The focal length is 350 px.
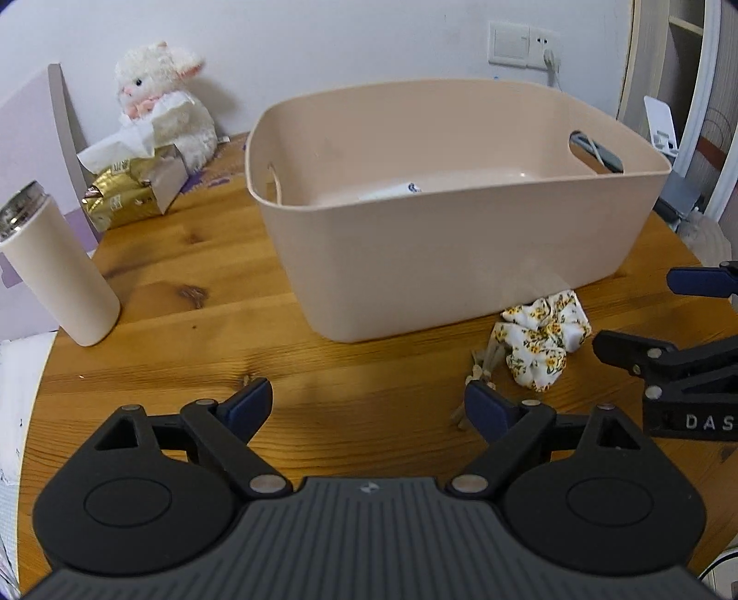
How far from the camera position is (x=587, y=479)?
53 mm

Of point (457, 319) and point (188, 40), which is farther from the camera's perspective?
point (188, 40)

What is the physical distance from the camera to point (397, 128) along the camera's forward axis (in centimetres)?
30.6

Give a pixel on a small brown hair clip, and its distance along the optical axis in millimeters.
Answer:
[479, 369], 205 millimeters

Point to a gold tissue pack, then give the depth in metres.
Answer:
(129,184), 0.350 metres

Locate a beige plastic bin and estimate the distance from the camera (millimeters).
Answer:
[415, 258], 167 millimeters

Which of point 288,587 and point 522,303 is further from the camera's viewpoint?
point 522,303

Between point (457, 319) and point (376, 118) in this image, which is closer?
point (457, 319)

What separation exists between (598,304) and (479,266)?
14.1cm

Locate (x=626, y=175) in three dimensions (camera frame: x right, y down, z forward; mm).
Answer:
(148, -72, 147)

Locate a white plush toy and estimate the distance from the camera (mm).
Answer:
(161, 96), 365 mm

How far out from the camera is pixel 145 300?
27.9cm

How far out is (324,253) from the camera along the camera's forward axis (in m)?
0.155

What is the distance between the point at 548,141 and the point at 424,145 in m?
0.140

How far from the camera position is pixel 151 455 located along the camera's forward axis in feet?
0.198

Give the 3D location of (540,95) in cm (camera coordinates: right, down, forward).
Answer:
(18.1, -21.6, 28.5)

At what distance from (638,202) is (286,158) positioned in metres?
0.287

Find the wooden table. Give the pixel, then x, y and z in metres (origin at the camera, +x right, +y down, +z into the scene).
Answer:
(184,333), at (-0.150, 0.027, 0.250)

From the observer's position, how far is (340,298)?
18.3 centimetres

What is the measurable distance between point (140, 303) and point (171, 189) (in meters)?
0.197

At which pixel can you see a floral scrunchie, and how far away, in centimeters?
(544, 336), 20.5 centimeters

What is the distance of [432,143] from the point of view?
32.4cm

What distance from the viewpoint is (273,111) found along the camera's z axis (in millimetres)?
251
